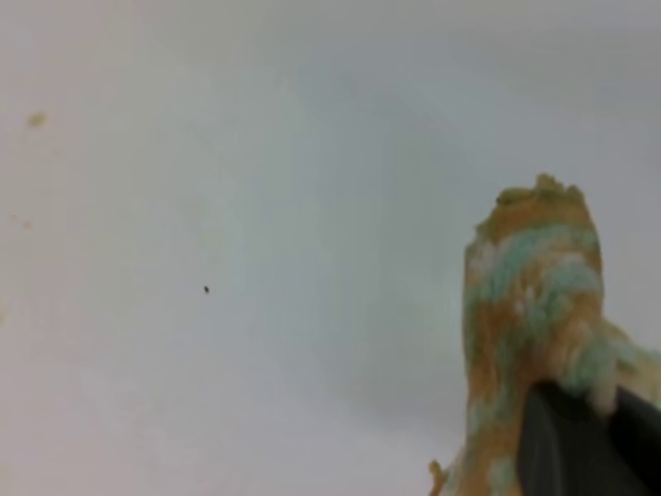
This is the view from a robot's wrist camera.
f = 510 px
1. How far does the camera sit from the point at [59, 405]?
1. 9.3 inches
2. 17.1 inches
1
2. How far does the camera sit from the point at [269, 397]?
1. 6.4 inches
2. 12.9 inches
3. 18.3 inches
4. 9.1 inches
4
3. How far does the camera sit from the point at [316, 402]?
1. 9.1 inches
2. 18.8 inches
1
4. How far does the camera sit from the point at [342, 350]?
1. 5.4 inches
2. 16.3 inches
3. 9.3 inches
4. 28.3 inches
3
